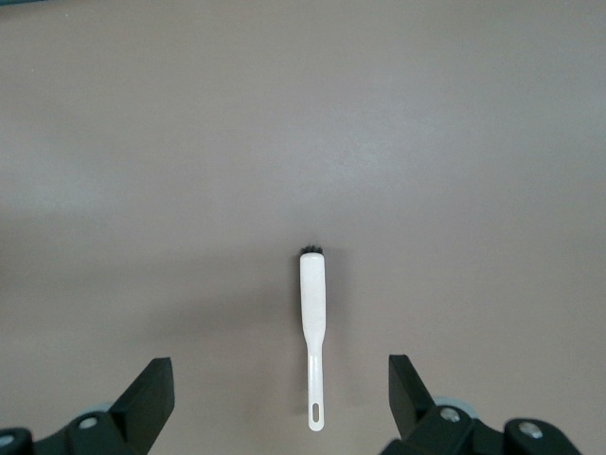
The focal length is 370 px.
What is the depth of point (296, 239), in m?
0.621
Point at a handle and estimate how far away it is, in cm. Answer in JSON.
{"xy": [314, 360], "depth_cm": 59.1}
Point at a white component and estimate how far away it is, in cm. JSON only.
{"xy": [312, 261], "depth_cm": 57.8}
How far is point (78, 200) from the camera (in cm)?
61.2
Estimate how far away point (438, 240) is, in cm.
62.2
